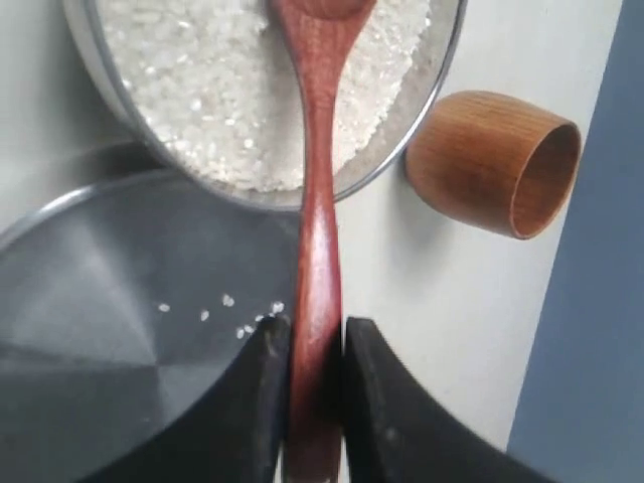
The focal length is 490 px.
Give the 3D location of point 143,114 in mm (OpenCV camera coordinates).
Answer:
(-46, -28, 129)

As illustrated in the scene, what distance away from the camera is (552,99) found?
411 mm

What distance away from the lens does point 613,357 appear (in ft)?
1.78

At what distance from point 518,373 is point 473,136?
1.441 ft

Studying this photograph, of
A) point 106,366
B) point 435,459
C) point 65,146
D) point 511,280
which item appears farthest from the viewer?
point 511,280

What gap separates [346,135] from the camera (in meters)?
0.18

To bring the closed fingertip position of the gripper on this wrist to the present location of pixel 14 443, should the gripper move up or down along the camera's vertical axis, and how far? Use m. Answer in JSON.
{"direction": "down", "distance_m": 0.054}

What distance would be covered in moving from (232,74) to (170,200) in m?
0.07

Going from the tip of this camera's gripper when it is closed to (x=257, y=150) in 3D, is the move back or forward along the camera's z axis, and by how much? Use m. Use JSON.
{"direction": "forward", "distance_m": 0.035}

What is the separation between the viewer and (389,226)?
1.050 ft

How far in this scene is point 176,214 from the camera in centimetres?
20.2

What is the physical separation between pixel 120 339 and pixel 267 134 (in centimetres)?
11.6

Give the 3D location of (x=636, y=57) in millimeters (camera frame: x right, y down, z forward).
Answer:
(279, -144, 442)

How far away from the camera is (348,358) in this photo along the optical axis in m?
0.10

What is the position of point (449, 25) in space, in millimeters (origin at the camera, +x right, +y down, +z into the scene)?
(49, -74, 188)

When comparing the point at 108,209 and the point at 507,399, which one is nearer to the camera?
the point at 108,209

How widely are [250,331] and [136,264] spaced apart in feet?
0.27

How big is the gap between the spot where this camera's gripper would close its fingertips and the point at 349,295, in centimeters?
19.7

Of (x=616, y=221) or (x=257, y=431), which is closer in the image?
(x=257, y=431)

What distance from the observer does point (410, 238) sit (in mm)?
341

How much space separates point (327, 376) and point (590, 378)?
1.886 ft

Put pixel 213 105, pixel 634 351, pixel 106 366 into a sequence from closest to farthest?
pixel 213 105, pixel 106 366, pixel 634 351

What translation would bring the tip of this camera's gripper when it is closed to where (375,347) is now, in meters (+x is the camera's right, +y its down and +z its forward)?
(0.012, -0.007, -0.021)

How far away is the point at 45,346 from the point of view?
0.623 ft

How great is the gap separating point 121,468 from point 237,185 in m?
0.11

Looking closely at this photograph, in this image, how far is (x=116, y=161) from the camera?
0.610 feet

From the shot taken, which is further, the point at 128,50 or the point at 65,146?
the point at 65,146
